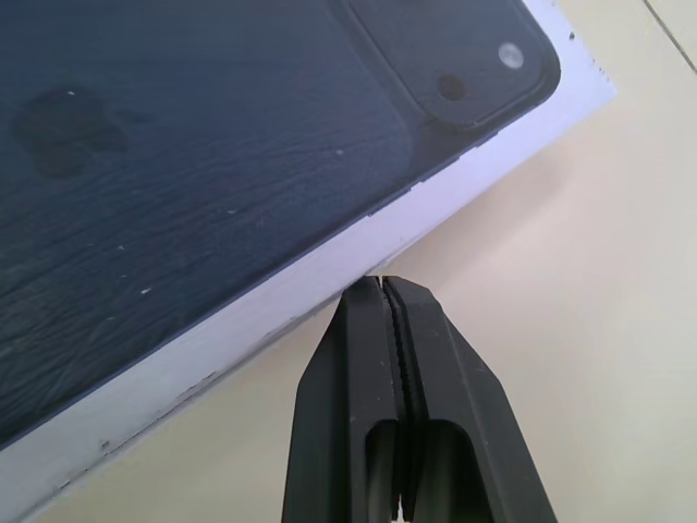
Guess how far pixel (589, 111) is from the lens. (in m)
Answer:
0.117 m
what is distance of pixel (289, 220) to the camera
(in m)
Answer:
0.089 m
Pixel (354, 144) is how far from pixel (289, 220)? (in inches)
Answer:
0.9 in
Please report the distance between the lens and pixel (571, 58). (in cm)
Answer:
11.8 cm
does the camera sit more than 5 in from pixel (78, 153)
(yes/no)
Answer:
no
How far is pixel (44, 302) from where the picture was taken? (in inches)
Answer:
2.9 in
